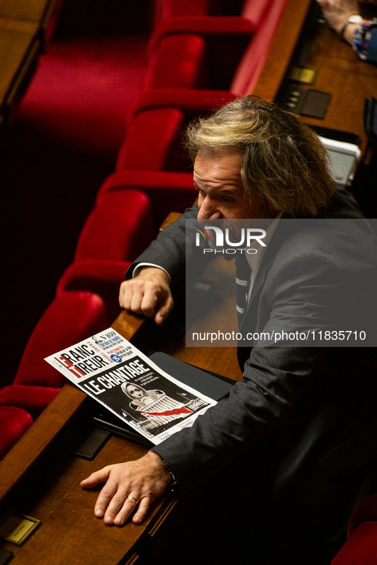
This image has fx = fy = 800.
> Is the newspaper on desk nearer the camera than the red velvet seat back near (59,335) is? Reply YES or NO.
YES
> Need to know the nearer one: the spot at (161,82) or the spot at (185,476). Answer in a sentence.
That's the spot at (185,476).
> How far is the spot at (53,463) from where the picture was taken (m)? Tell me briefly.
Estimated at 1.47 meters.
